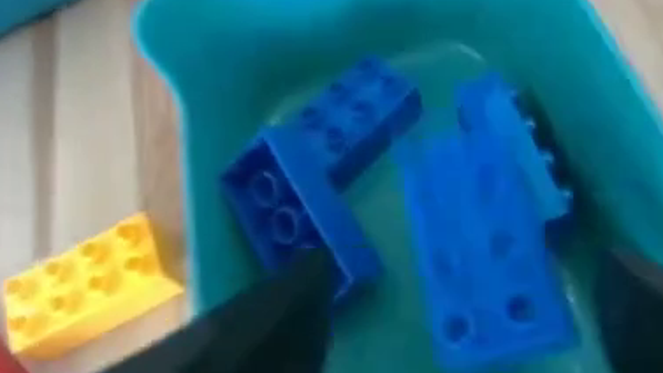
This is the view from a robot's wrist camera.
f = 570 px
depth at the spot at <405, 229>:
225 mm.
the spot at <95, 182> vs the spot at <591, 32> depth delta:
138 mm.
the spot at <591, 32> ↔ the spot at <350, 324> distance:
132 mm.
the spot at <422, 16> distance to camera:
247 mm.
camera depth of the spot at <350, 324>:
215 mm.
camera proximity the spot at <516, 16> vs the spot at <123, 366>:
The spot at <123, 366>.
